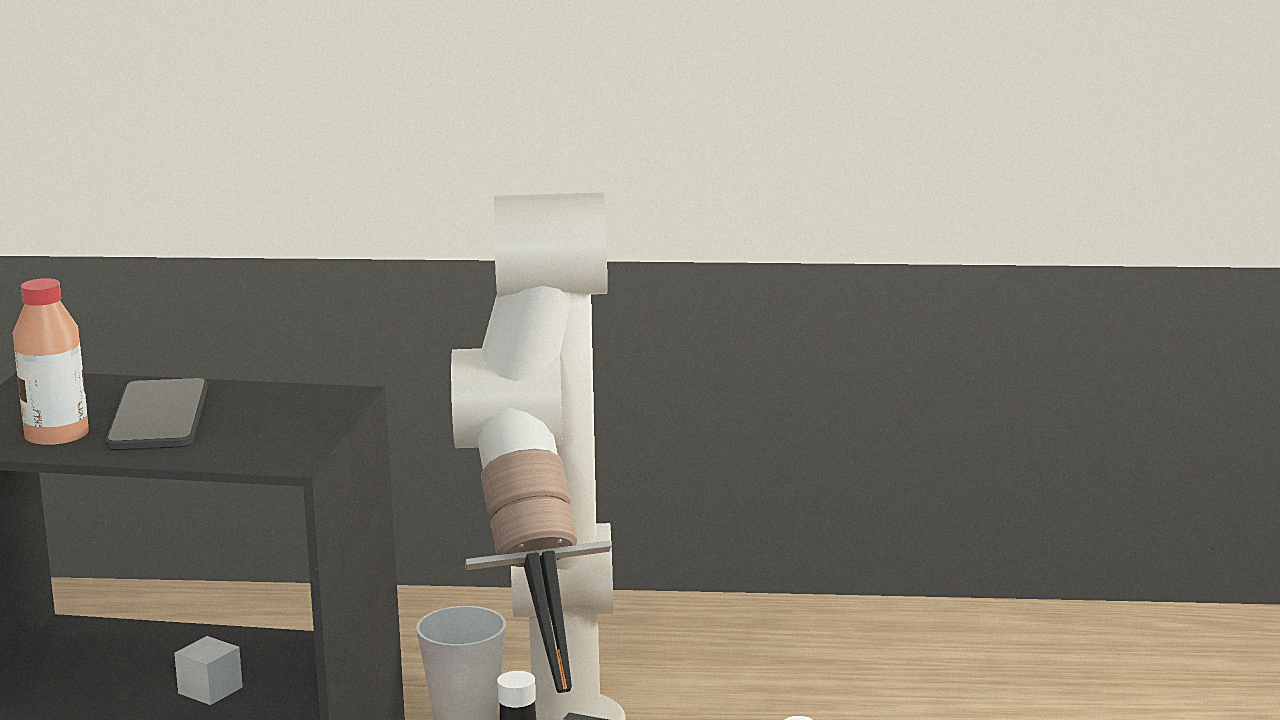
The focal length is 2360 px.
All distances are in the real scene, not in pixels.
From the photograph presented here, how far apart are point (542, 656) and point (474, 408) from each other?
33.5 cm

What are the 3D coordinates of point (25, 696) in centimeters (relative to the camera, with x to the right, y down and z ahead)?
(-51.9, 28.4, 199.4)

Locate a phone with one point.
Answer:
[157,414]

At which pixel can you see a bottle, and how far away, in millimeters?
(49, 367), 1876 millimeters

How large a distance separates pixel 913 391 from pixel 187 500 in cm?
172.1

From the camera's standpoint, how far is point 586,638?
7.622ft

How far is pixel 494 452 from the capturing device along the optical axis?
2.100m

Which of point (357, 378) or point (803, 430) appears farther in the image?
point (357, 378)

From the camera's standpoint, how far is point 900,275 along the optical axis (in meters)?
6.448

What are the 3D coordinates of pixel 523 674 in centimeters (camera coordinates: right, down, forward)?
(-9.3, 25.2, 188.8)

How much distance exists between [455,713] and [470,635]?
9.0 cm

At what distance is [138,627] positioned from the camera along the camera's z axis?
2114mm

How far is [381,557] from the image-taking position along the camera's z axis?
6.625 feet

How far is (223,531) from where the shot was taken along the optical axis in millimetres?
4896

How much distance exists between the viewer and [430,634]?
2431 millimetres

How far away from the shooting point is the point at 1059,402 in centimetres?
551.0

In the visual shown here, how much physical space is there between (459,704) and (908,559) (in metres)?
2.417

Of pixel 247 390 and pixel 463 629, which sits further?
pixel 463 629

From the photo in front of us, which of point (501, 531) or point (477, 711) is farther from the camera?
point (477, 711)
